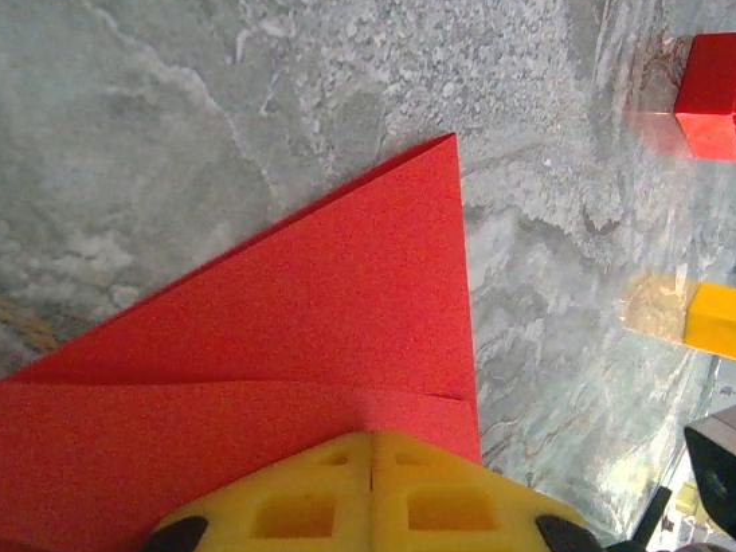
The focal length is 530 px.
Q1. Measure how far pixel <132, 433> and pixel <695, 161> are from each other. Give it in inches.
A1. 11 inches

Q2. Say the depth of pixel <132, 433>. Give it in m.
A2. 0.06 meters

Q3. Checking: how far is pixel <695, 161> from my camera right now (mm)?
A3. 255 millimeters

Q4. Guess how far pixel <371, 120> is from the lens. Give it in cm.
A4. 8 centimeters

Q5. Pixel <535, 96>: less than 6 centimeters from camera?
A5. No

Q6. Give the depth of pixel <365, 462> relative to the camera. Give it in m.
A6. 0.08 meters

